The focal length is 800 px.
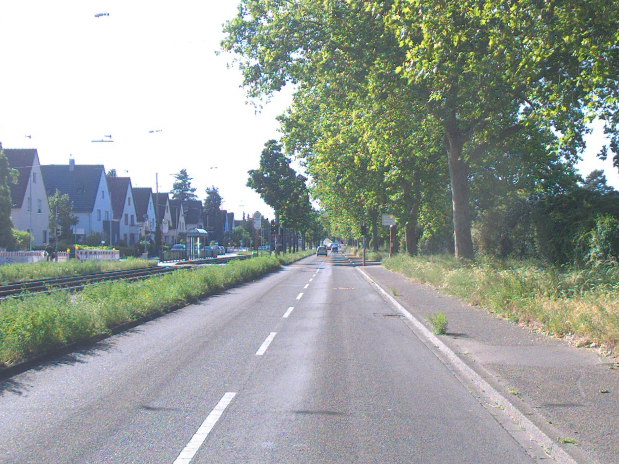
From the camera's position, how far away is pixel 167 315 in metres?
18.2

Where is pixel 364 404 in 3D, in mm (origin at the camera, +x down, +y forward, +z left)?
(1680, 8106, -560)

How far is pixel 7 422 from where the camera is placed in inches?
291

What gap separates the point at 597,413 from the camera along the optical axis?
7.03m

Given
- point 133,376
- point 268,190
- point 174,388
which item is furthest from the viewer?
point 268,190

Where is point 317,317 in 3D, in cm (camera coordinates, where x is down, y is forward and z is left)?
(186, 1832, -20)

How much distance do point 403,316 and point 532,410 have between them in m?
11.4

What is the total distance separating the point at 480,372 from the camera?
955 cm

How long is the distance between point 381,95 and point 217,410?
17.5m

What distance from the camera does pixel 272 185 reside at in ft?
244

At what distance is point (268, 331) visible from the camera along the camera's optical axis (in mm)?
15004

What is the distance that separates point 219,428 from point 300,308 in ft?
44.4

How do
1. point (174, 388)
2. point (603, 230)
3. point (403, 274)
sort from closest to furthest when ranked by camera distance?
point (174, 388)
point (603, 230)
point (403, 274)

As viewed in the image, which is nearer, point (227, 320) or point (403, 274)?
point (227, 320)

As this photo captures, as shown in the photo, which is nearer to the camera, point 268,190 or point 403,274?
point 403,274

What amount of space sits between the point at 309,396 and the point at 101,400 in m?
2.16

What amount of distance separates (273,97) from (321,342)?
15.9 metres

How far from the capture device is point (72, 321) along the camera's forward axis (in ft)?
40.9

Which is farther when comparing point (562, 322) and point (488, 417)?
point (562, 322)

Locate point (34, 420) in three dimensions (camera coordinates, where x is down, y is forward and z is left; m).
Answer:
(1.65, 7.44, 2.51)

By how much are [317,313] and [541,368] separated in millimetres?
9725

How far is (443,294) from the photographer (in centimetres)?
2382

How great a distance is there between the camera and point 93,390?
894cm
